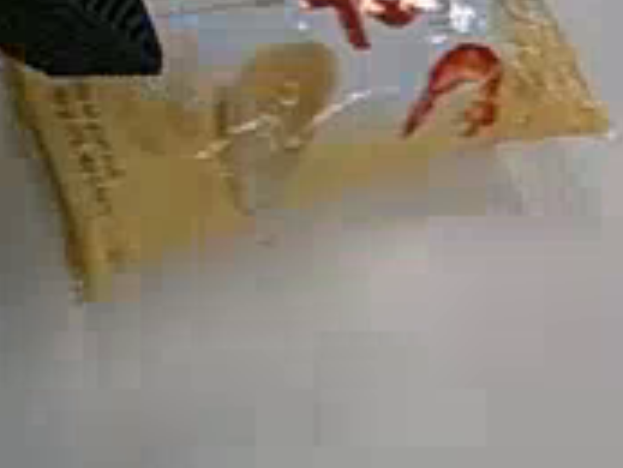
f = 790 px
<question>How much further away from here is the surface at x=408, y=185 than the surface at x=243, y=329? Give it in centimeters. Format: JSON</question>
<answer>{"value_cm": 6.7}</answer>
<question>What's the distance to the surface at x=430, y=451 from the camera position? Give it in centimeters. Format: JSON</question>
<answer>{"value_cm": 27.1}</answer>
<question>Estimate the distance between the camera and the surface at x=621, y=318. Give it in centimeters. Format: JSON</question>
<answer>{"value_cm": 35.1}</answer>
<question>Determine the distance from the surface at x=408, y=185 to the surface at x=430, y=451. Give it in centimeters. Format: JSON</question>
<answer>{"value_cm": 11.5}</answer>
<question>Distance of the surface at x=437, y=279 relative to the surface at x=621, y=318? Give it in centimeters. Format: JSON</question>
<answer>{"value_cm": 10.5}</answer>
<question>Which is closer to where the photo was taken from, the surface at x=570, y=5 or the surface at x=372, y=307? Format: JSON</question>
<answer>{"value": "surface at x=372, y=307"}</answer>
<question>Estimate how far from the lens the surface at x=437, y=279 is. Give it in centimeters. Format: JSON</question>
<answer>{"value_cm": 31.2}</answer>
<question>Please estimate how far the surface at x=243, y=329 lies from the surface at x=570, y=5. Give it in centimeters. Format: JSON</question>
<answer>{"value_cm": 31.5}</answer>
